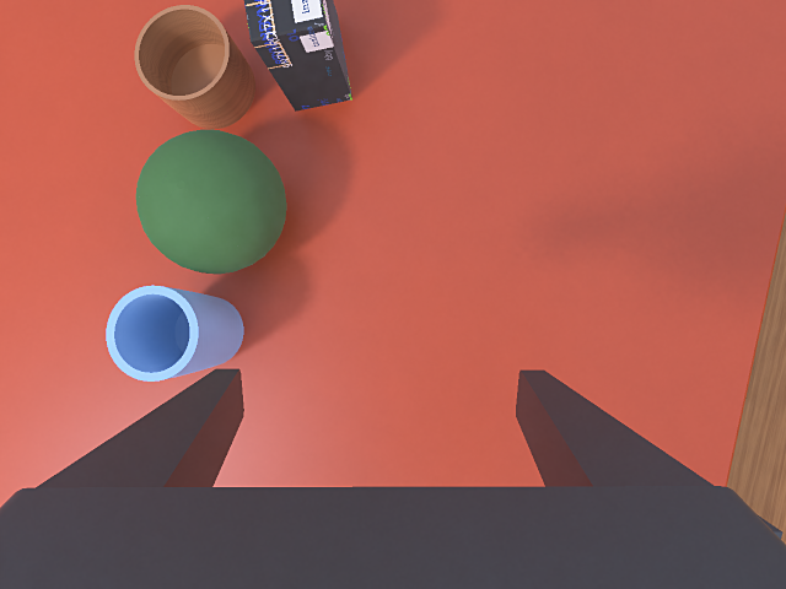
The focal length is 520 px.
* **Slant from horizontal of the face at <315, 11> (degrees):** 2
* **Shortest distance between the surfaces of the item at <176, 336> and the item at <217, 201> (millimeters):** 10
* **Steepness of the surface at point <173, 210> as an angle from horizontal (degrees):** 21
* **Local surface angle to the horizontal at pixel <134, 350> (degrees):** 89
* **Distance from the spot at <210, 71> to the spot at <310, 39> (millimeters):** 88
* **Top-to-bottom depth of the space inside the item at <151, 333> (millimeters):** 50
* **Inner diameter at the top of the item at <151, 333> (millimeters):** 33
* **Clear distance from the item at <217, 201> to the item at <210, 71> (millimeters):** 17
